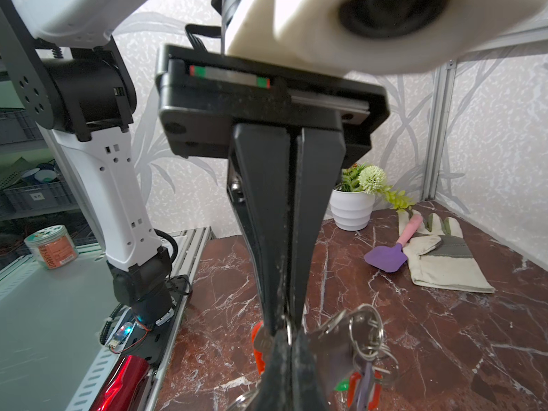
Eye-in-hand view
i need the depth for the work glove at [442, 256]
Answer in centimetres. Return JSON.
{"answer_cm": 48.8}
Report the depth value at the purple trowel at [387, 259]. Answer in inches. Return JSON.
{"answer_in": 19.5}
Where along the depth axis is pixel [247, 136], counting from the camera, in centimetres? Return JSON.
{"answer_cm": 8.8}
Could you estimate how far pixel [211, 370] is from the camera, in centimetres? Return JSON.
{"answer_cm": 36.9}
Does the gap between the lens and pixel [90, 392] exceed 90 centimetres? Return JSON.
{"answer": false}
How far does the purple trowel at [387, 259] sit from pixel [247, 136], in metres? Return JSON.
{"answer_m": 0.498}
